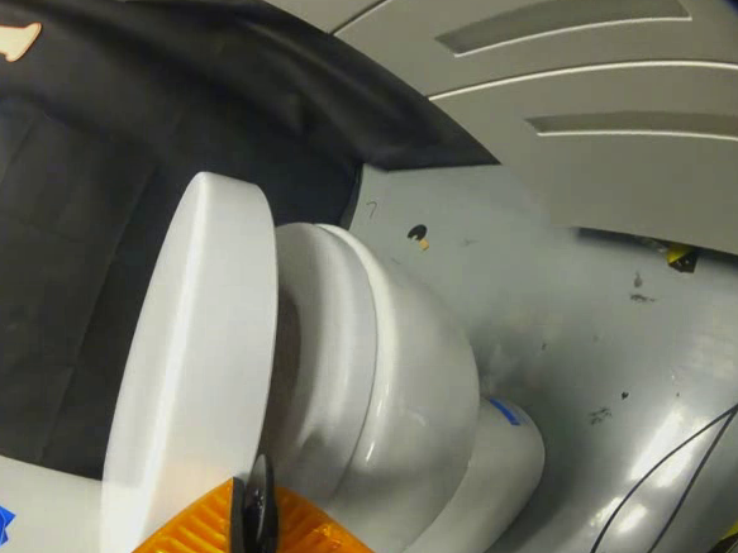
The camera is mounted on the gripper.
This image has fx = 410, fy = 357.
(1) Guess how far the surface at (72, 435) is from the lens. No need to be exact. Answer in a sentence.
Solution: The surface at (72, 435) sits about 85 centimeters away.
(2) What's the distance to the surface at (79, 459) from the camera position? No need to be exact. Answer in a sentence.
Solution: Its depth is about 85 centimeters.
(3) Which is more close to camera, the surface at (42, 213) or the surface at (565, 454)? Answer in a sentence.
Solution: I'd say the surface at (565, 454).
